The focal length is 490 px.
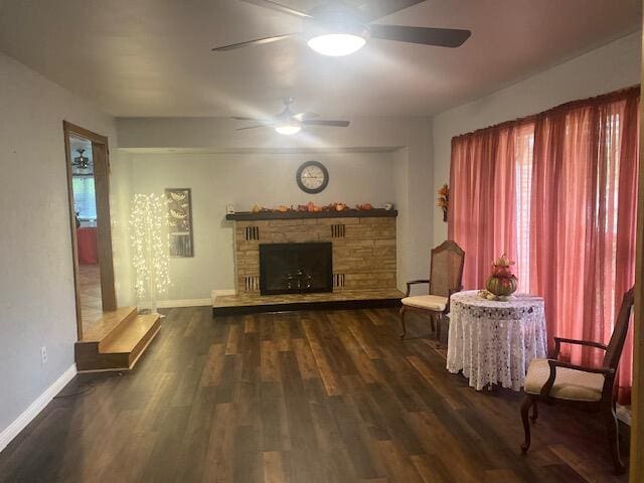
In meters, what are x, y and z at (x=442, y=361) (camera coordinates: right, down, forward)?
(1.13, 1.13, 4.58)

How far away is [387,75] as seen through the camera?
13.7ft

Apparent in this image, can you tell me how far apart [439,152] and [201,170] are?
3340mm

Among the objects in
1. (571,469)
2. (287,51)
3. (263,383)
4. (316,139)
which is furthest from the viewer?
(316,139)

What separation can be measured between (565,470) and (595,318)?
116 centimetres

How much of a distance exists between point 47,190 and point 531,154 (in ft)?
13.5

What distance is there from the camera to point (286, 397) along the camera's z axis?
12.5 ft

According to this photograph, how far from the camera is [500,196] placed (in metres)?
4.72

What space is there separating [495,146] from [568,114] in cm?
109

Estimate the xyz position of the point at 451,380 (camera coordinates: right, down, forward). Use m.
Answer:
(1.09, 1.17, 4.11)

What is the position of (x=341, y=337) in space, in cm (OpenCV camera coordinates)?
(22, 107, 542)

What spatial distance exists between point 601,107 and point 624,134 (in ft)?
1.10

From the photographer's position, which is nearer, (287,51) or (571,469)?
(571,469)

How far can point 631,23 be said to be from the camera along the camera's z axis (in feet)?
9.71

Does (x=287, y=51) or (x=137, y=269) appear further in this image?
(x=137, y=269)

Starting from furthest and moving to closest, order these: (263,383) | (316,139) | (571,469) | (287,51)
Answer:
(316,139) > (263,383) > (287,51) > (571,469)

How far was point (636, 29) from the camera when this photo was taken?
10.0 ft

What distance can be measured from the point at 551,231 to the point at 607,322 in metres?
0.82

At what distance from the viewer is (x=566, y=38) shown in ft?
10.6

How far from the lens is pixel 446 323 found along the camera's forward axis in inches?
230

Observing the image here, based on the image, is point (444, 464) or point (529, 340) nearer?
point (444, 464)

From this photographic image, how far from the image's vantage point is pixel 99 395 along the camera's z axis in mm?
3953

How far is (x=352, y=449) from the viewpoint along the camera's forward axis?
3.03 metres
